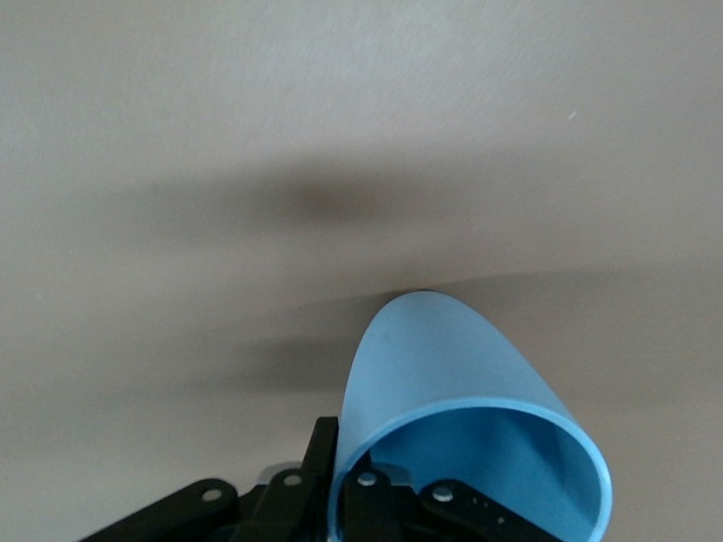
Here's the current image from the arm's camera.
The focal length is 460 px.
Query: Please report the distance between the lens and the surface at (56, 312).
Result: 22.1 cm
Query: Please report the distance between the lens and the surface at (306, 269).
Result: 21.4 cm
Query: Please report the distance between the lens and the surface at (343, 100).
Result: 18.8 cm
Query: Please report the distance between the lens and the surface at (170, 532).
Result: 9.8 cm
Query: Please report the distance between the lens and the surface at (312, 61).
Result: 18.3 cm
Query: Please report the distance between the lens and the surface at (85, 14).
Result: 17.7 cm
